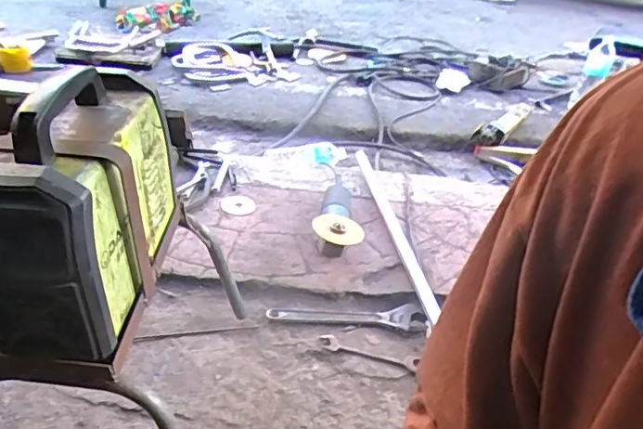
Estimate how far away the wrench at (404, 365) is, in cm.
91.3
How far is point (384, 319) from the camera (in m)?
0.974
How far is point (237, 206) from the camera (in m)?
1.205
